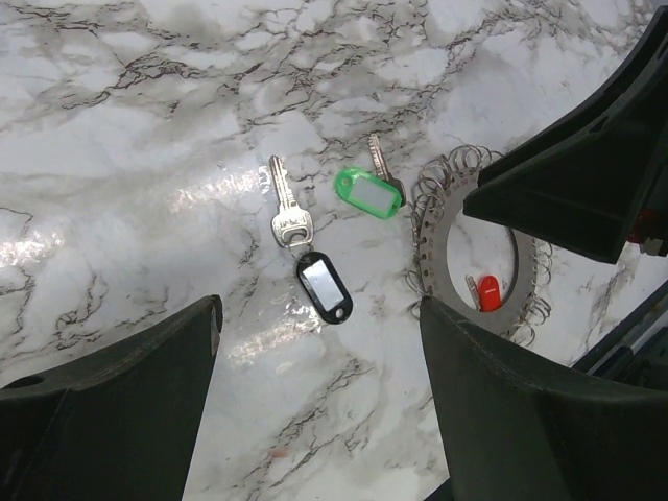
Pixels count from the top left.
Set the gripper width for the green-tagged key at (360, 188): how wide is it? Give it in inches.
1 inch.

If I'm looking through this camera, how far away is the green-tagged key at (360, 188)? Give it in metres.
0.26 metres.

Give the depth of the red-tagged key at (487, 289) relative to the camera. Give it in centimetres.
32 centimetres.

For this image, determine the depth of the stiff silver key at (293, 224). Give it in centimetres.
24 centimetres.

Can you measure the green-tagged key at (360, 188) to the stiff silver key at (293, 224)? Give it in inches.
2 inches.

